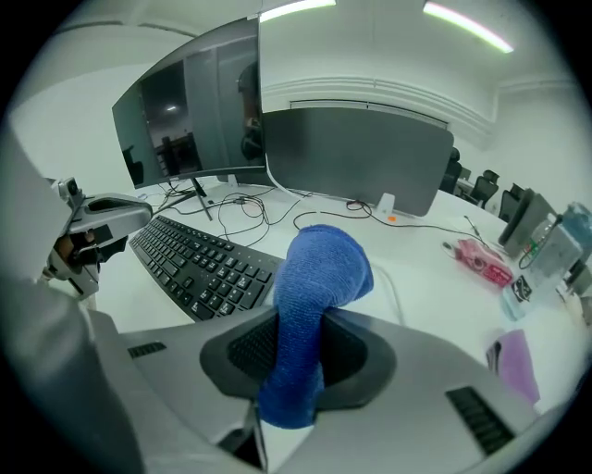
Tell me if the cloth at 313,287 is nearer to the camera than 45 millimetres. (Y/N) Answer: N.
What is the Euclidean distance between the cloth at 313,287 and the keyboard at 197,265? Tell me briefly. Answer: Roughly 197 millimetres in a straight line.
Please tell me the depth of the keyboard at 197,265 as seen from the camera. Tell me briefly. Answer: The camera is 189 millimetres from the keyboard at 197,265.
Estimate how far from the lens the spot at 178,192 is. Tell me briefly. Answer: About 526 millimetres.
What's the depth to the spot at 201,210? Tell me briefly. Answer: Looks like 369 millimetres.
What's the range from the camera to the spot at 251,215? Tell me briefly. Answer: Its depth is about 344 millimetres.
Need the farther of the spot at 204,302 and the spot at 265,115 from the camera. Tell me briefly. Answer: The spot at 265,115, by depth.
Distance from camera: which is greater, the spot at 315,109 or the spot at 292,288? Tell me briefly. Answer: the spot at 315,109
